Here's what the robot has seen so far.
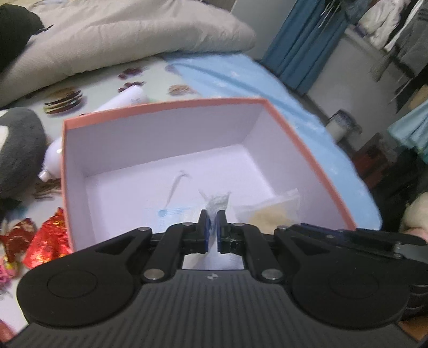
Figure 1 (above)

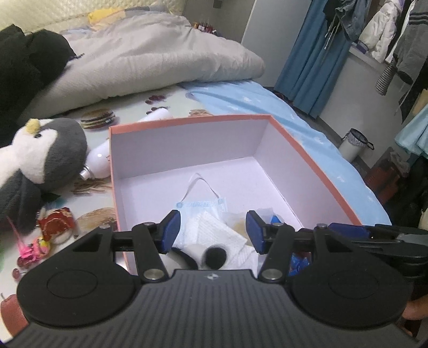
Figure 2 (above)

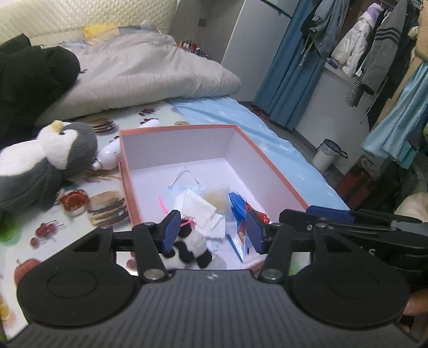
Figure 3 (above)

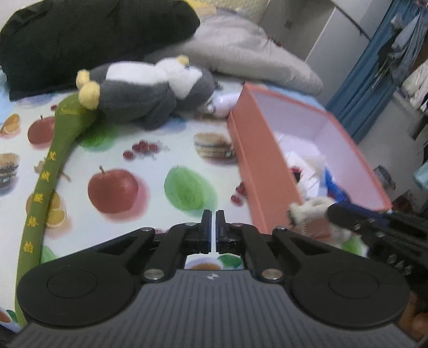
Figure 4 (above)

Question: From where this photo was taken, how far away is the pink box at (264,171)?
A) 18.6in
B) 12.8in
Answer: B

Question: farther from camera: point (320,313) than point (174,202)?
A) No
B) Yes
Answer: A

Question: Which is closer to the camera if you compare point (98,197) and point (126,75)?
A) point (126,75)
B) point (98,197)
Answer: B

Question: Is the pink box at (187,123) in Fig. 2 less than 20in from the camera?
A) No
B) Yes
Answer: B

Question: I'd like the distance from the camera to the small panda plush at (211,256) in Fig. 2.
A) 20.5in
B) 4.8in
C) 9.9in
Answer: C

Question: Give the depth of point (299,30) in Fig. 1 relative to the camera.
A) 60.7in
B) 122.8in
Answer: A

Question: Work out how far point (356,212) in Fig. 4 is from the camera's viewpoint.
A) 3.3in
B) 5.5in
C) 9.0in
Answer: B

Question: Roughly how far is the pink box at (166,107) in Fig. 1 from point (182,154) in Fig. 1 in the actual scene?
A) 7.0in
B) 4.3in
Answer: B

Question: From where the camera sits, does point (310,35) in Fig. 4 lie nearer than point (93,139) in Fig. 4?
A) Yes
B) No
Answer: B

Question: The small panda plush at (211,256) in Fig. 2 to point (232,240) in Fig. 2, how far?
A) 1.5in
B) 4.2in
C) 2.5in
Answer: A

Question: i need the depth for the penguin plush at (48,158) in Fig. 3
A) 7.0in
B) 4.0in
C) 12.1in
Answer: C

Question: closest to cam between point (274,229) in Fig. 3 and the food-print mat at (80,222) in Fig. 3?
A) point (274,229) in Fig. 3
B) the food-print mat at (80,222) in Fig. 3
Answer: A

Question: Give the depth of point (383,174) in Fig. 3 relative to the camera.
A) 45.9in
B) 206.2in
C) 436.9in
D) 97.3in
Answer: A

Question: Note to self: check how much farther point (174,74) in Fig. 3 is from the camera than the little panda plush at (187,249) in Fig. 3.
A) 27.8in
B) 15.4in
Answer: B

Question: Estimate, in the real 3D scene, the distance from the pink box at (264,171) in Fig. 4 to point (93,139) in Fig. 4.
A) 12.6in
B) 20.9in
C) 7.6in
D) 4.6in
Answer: A

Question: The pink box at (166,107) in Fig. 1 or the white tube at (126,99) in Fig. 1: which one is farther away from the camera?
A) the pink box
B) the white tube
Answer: B

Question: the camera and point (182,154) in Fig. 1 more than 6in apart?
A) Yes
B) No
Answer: A

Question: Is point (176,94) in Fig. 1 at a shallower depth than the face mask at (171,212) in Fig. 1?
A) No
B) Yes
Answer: A

